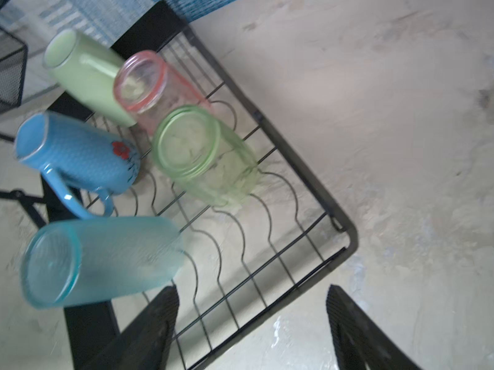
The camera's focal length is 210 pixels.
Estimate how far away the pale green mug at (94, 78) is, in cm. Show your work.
Real span ≈ 7.9 cm
Endpoints: (80, 102), (112, 50)
Span in pixels = √((112 − 80)² + (102 − 50)²) = 61 px
Depth = focal length × real span ÷ span in pixels = 210 × 7.9 ÷ 61 = 27.2 cm
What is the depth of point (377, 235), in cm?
21.8
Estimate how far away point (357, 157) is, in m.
0.242
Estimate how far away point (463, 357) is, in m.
0.179
